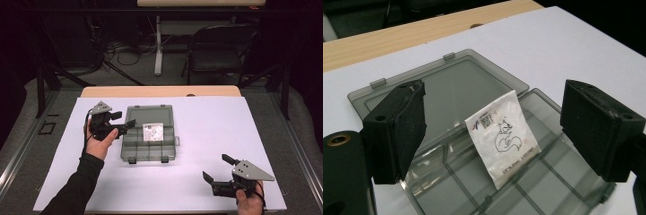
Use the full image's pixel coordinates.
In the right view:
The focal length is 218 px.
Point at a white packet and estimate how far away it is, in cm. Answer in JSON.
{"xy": [503, 137], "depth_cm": 24.0}
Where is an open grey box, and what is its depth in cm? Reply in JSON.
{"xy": [458, 174], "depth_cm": 23.3}
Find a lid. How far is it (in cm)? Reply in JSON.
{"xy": [468, 82], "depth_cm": 32.3}
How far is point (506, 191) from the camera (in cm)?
22.9
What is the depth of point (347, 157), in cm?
6.0
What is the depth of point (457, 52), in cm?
35.4
